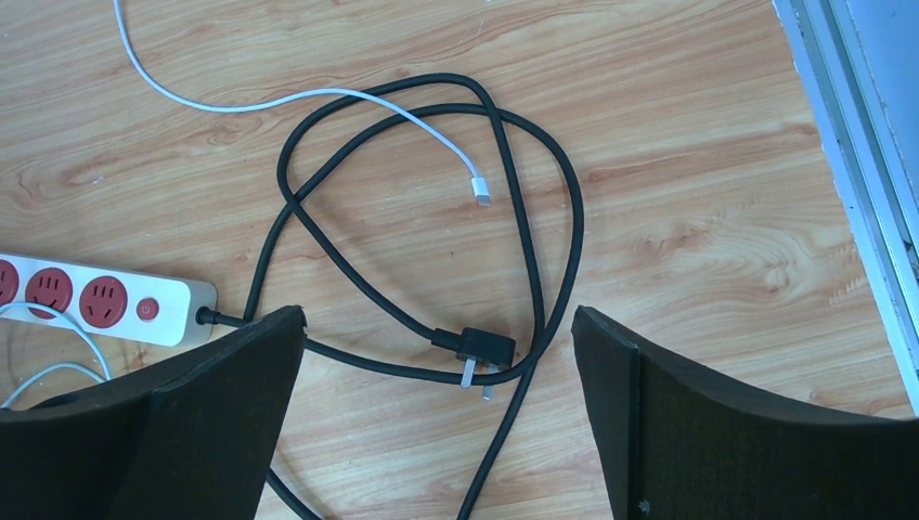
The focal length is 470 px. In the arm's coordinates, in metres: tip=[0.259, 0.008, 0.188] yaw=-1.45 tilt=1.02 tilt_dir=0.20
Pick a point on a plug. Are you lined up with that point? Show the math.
Plug: pixel (483, 347)
Going straight down, the gripper lands at: (481, 324)
Error right in the image ~ 0.004 m
Error up in the image ~ -0.015 m
Image right, in the arm's axes = (cos(yaw), sin(yaw)) = (cos(-1.45), sin(-1.45)) = (0.121, -0.993)
Image up, in the arm's axes = (-sin(yaw), cos(yaw)) = (0.993, 0.121)
Move = error right * image right + error up * image up = 0.004 * (0.121, -0.993) + (-0.015) * (0.993, 0.121) = (-0.014, -0.006) m
New position = tip + move = (0.259, 0.008) + (-0.014, -0.006) = (0.245, 0.002) m
Distance to move = sqrt((-0.014)**2 + (-0.006)**2) = 0.015 m
Lined up (within 0.02 m)? 0.015 < 0.02, so yes
